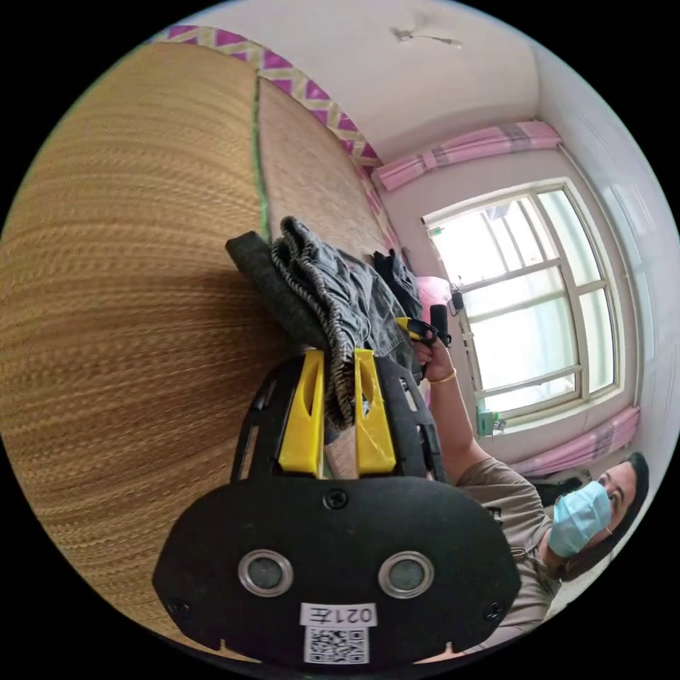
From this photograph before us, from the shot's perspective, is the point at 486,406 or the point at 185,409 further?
the point at 486,406

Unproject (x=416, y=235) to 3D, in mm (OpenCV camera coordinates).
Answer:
(840, -1241, 1973)

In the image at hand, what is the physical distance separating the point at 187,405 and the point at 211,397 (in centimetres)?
3.4

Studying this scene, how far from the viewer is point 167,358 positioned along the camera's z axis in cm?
17.8

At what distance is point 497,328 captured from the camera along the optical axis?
1.84 metres

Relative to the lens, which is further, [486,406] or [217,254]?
[486,406]

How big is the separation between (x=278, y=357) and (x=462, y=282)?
231.4 centimetres

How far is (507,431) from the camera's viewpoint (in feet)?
5.62

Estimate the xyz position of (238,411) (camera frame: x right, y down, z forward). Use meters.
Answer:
(-0.141, 0.090, 0.242)

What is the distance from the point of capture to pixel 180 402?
0.18 metres

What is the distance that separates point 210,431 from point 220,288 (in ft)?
0.65

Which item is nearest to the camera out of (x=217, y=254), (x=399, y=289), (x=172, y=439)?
(x=172, y=439)

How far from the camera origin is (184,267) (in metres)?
0.21

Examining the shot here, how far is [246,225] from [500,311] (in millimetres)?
2445

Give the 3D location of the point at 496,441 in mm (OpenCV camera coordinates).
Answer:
(1823, 1135, 1781)

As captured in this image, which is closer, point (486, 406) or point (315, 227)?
point (315, 227)

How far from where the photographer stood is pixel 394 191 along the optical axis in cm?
192.2

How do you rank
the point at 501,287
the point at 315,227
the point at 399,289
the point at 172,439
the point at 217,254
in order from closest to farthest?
the point at 172,439 < the point at 217,254 < the point at 315,227 < the point at 399,289 < the point at 501,287

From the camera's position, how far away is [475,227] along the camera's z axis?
176.1cm

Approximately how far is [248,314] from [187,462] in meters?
0.23

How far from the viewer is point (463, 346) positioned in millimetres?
1992

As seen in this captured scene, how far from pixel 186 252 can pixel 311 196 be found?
55.0 cm

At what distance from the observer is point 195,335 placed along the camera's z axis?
0.21 m
